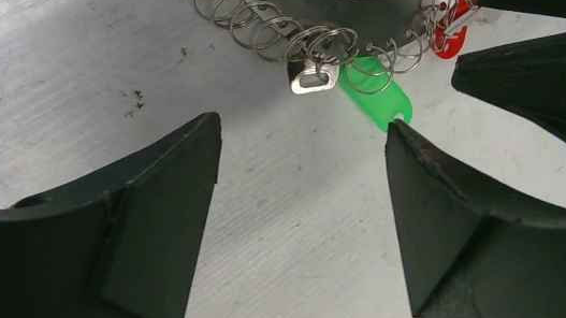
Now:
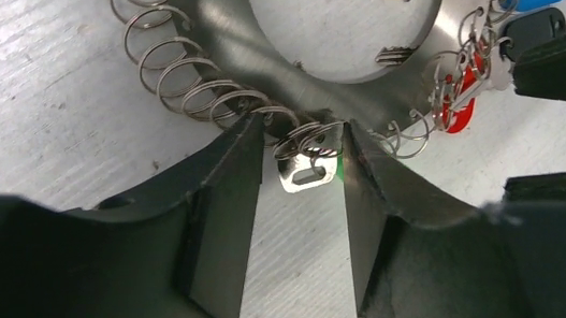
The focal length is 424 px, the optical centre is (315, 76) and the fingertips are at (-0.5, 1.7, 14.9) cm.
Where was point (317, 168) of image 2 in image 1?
[322, 74]
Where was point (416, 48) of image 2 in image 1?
out of view
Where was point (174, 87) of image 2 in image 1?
out of view
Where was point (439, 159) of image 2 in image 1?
[430, 81]
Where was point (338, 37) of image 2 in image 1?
out of view
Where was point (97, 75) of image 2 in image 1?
out of view
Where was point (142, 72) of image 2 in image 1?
out of view
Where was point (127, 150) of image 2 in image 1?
[160, 35]
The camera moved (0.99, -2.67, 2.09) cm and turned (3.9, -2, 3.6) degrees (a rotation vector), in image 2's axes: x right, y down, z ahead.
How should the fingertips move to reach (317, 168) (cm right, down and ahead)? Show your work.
Same point in image 1: (322, 74)
Lens distortion: small
With the camera's turn undone = (322, 74) rotated by (-3.9, 2, -3.6) degrees = (338, 102)
Shift in y = 102 - 168 = -66 px
Pixels from centre = 102 - 76 = 26 px
Depth = (focal length * move down - pixels from centre * move ahead) / shift = (424 * (-2.67) - 26 * 2.09) / (-66) = (-1132.08 - 54.34) / (-66) = -1186.42 / (-66) = 18.0 cm
Right of the camera = (x - centre x) * depth / focal length = (317 - 315) * 18.0 / 424 = 0.1 cm
Down from the camera = (y - centre y) * depth / focal length = (168 - 76) * 18.0 / 424 = 3.9 cm
Offset = (right, down, depth) - fingertips = (0.1, 3.9, 18.0) - (-0.5, 1.7, 14.9) = (0.6, 2.2, 3.1) cm
Would the fingertips close on that exact spot? no
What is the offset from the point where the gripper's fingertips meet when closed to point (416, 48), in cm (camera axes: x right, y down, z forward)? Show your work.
Same point in image 1: out of view, so can't triangulate
Depth by eye ≈ 18.9 cm
Right of the camera = (x - centre x) * depth / focal length = (416 - 315) * 18.9 / 424 = 4.5 cm
Down from the camera = (y - centre y) * depth / focal length = (48 - 76) * 18.9 / 424 = -1.2 cm
Offset = (right, down, depth) - fingertips = (4.5, -1.2, 18.9) - (-0.5, 1.7, 14.9) = (5.0, -2.9, 4.0) cm
Would the fingertips close on that exact spot? no
